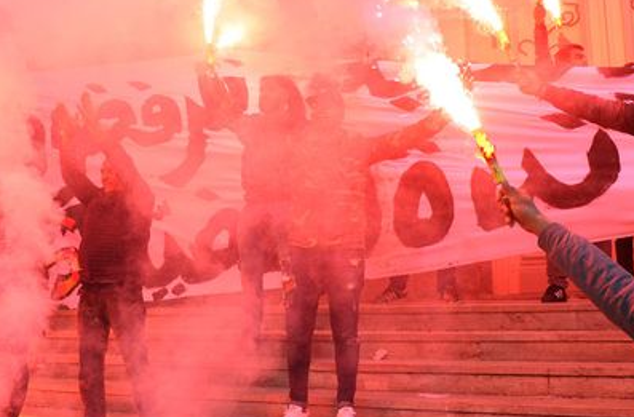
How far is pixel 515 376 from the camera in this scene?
17.1ft

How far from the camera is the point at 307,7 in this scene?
6216 mm

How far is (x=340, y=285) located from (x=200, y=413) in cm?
141

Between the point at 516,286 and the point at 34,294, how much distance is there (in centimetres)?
626

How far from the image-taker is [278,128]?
571cm

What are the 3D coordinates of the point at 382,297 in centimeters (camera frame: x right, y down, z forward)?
(64, 87, 816)

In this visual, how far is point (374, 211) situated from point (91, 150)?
232 centimetres

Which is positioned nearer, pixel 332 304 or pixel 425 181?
pixel 332 304

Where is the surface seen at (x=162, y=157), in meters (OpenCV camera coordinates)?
(-1.34, -0.44, 7.06)

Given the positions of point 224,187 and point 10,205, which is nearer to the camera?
point 10,205

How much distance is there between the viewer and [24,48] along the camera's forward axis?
21.6 ft

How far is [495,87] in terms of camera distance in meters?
6.69

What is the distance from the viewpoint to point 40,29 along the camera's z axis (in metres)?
6.51

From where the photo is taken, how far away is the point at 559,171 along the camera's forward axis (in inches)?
252

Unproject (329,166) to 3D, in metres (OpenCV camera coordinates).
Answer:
(0.08, -0.26, 5.11)

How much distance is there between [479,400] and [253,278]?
6.36 ft

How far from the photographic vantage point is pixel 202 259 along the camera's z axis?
6819 mm

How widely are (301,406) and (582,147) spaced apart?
9.98 ft

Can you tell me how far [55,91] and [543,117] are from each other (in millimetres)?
4152

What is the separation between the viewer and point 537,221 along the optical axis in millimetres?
2300

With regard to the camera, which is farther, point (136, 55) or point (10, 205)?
point (136, 55)
